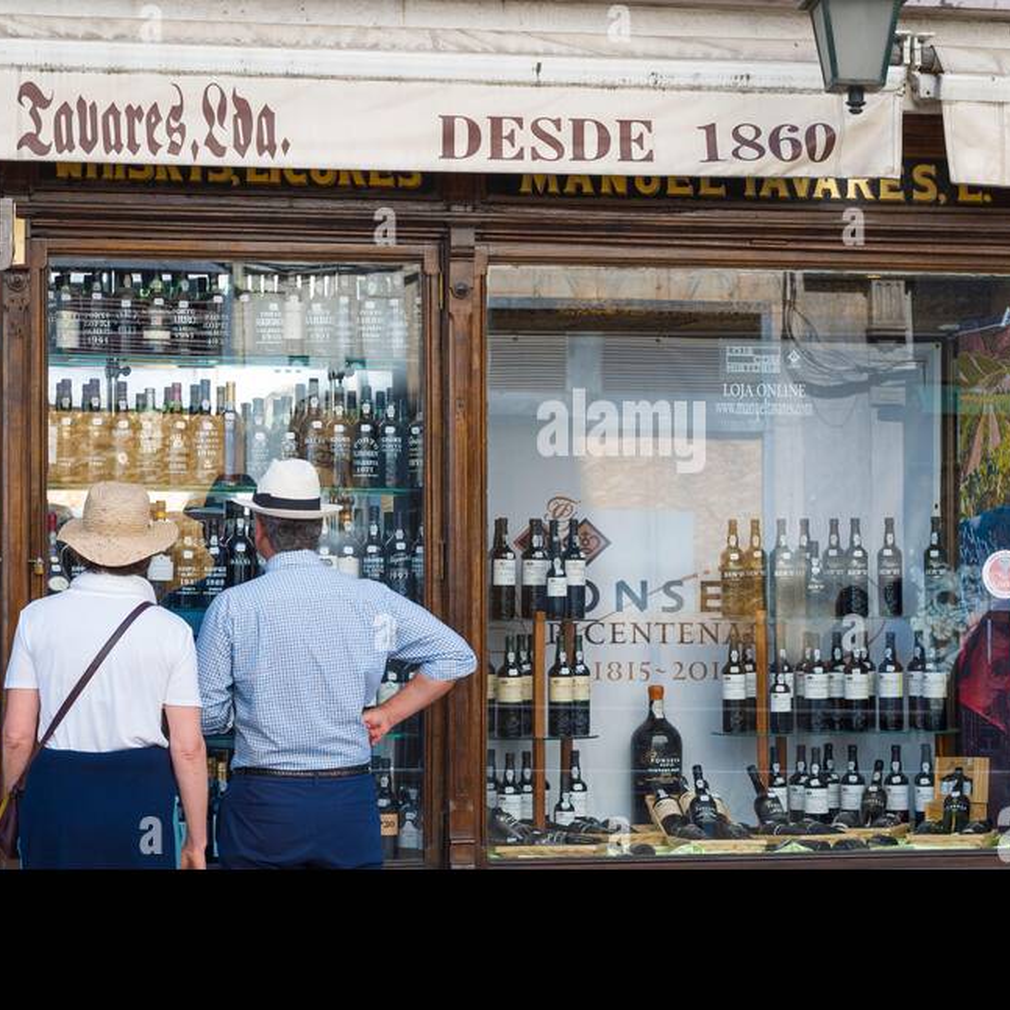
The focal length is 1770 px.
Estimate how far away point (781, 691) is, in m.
7.035
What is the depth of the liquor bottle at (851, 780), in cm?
694.9
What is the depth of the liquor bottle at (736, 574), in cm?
701.2
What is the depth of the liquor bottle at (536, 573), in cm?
679.3
